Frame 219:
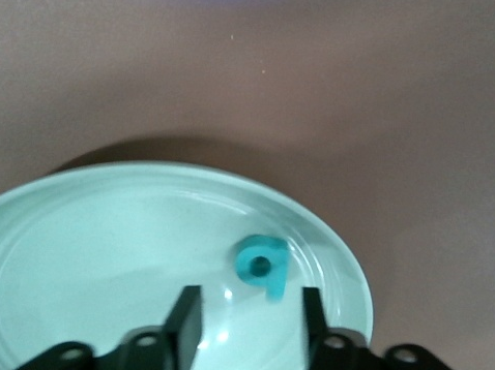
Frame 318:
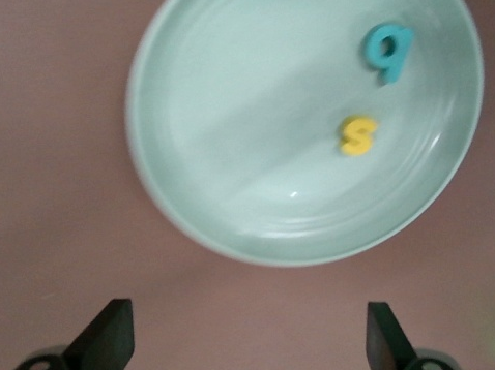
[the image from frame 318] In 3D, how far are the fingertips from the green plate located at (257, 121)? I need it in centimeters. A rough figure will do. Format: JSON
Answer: {"value_cm": 11}
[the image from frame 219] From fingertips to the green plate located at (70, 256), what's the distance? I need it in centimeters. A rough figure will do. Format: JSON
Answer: {"value_cm": 8}
